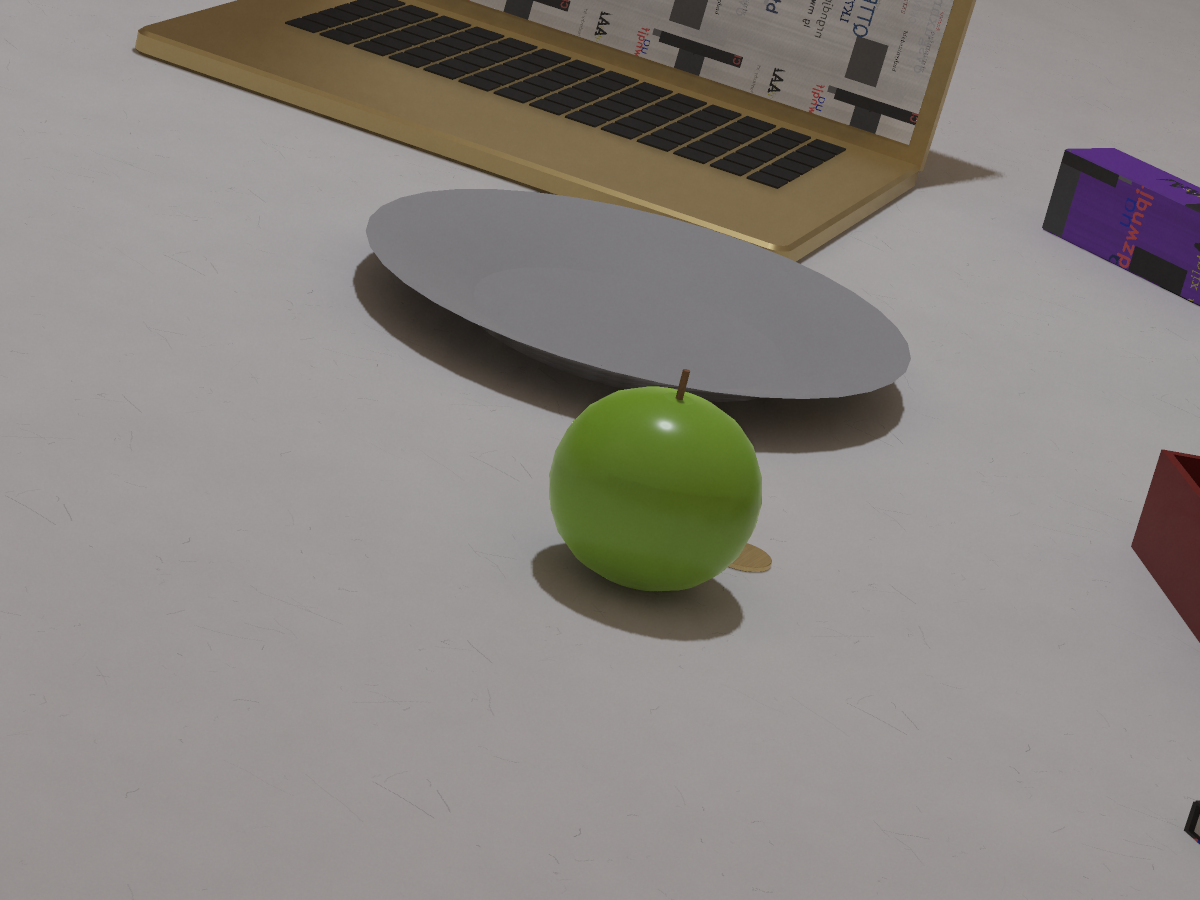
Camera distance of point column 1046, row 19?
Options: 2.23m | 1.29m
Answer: 2.23m
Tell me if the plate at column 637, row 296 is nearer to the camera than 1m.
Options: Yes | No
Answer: No
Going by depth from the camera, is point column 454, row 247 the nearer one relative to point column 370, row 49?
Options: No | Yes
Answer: Yes
